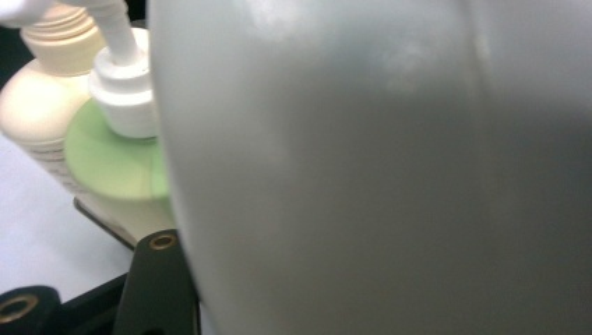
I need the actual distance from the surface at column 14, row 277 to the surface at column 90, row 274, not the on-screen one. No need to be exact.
6cm.
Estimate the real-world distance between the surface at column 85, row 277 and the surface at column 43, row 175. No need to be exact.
14cm.
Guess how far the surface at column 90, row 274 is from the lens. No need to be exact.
27cm.
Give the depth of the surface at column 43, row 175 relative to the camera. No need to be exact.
33cm.
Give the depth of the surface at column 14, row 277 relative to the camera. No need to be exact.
27cm.
